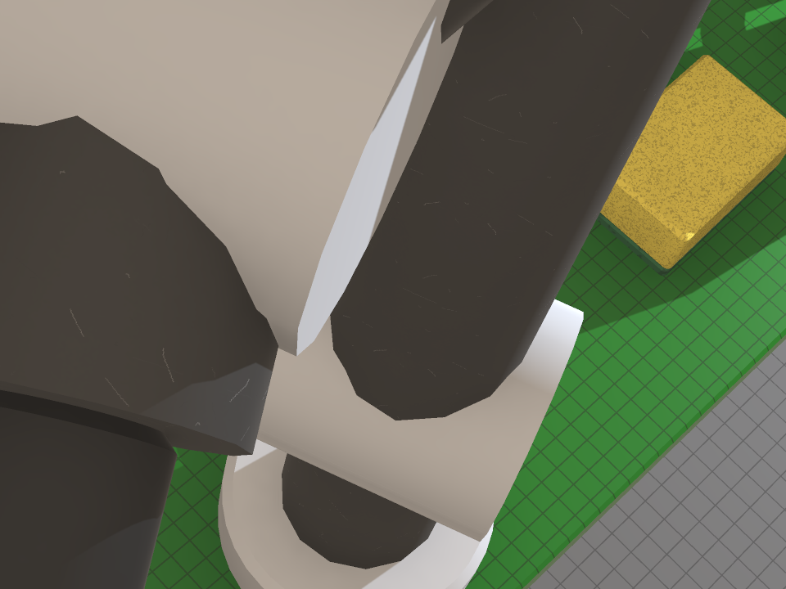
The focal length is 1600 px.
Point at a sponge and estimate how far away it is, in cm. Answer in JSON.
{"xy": [693, 164], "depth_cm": 74.5}
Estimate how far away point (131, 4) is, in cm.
25.1
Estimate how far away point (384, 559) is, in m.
0.62
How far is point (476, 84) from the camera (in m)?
0.36
